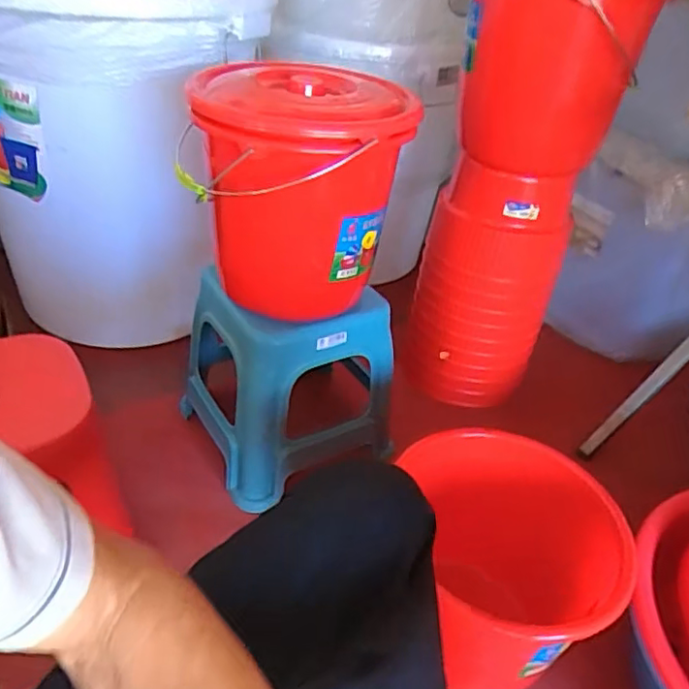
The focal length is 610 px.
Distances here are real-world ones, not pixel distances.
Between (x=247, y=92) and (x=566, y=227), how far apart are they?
646 millimetres

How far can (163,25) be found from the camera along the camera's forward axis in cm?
92.0

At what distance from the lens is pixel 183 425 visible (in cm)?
122.5

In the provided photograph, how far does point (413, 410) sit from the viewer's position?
1.423 metres

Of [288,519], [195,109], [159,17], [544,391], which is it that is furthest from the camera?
[544,391]

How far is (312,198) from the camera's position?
805 mm

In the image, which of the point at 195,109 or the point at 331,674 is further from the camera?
the point at 195,109

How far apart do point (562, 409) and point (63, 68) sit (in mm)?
1208

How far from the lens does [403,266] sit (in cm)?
172.7

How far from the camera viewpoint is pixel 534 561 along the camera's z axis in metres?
0.925

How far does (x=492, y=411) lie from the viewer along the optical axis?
1478 mm

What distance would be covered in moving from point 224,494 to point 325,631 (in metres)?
0.686

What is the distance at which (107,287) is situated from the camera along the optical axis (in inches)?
48.58

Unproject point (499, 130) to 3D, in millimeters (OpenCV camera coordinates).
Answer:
(316, -438, 1261)

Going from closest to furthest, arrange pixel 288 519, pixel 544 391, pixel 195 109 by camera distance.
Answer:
pixel 288 519 → pixel 195 109 → pixel 544 391

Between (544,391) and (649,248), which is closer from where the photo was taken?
(649,248)

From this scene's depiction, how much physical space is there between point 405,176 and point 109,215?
764 mm

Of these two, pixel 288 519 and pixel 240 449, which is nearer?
pixel 288 519

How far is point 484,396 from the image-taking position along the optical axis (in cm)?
132.9

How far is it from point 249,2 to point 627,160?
881mm

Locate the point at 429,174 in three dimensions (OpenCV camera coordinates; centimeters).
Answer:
(21.2, -42.4, 153.5)

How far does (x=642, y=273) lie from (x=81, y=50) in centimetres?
119.1

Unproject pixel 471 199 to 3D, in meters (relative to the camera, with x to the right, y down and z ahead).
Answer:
(0.232, -0.268, 1.132)
